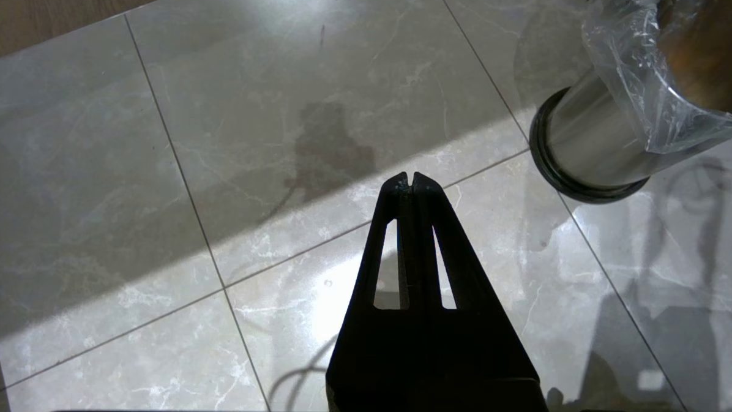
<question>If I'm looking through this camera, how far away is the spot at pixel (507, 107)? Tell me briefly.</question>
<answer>The spot at pixel (507, 107) lies at roughly 0.763 m from the camera.</answer>
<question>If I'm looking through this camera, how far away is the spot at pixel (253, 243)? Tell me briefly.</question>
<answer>The spot at pixel (253, 243) lies at roughly 0.697 m from the camera.</answer>
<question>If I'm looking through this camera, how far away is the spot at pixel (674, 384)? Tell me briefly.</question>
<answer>The spot at pixel (674, 384) lies at roughly 0.632 m from the camera.</answer>
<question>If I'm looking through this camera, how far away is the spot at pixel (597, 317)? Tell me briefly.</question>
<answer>The spot at pixel (597, 317) lies at roughly 0.660 m from the camera.</answer>
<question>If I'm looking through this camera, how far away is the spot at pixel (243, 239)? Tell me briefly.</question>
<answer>The spot at pixel (243, 239) lies at roughly 0.698 m from the camera.</answer>
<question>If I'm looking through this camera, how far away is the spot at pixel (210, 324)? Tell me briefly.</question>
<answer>The spot at pixel (210, 324) lies at roughly 0.663 m from the camera.</answer>
